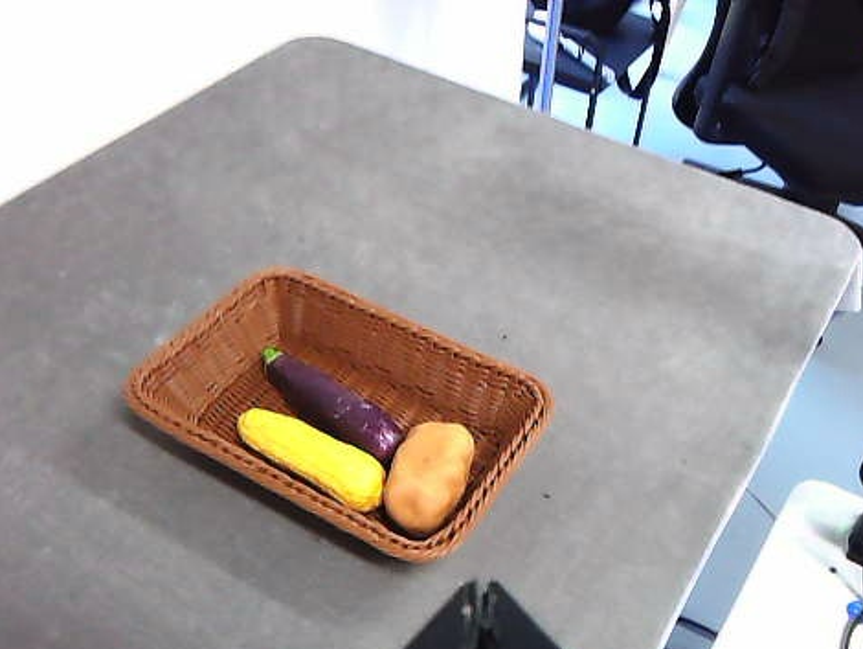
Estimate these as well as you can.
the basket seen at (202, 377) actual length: 27.7 centimetres
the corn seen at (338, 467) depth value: 58.8 centimetres
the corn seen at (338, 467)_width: 3.5 centimetres
